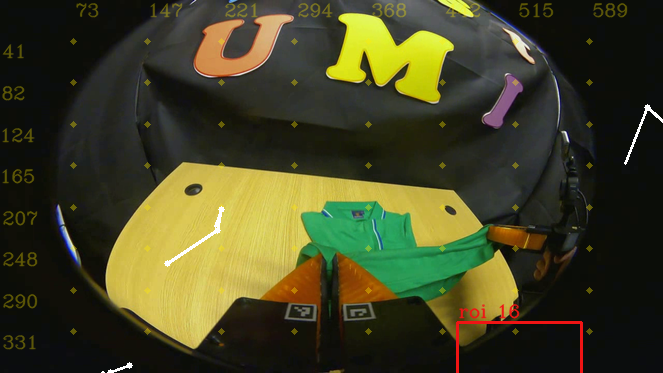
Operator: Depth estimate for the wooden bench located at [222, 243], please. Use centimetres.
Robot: around 25.5 centimetres
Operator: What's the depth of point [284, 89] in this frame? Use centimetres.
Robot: around 35.4 centimetres
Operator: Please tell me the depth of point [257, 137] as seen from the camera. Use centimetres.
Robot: around 44.3 centimetres
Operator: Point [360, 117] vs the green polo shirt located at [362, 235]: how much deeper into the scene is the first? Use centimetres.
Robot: around 7.8 centimetres
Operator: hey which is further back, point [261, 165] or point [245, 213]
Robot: point [261, 165]
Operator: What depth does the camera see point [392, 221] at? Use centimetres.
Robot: around 37.3 centimetres
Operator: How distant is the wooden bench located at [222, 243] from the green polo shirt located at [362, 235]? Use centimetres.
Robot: around 28.5 centimetres
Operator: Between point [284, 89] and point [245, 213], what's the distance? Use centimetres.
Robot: around 37.1 centimetres
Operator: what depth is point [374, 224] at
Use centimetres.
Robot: around 36.0 centimetres
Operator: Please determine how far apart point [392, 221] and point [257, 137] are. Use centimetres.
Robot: around 46.2 centimetres
